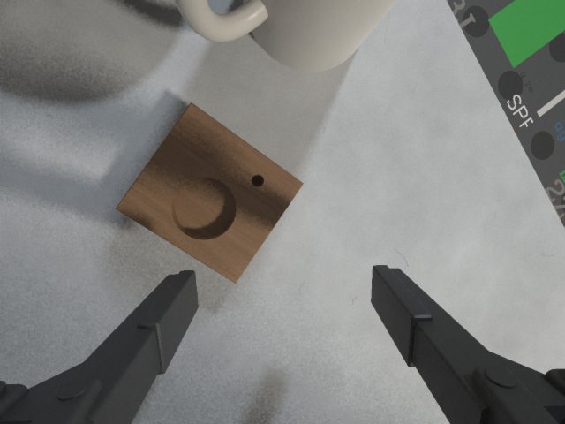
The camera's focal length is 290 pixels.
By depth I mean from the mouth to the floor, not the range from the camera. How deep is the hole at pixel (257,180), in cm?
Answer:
0.9 centimetres
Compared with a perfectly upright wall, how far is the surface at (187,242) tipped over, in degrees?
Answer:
89°
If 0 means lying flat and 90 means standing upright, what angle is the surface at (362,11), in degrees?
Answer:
90°
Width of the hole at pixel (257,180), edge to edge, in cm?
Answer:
0.6 centimetres
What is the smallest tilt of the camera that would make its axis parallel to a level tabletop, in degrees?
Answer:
80°
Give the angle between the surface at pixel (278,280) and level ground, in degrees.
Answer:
0°
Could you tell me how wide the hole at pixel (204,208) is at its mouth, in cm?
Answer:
2.9 centimetres
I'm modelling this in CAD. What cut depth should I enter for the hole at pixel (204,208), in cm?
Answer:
0.8 centimetres
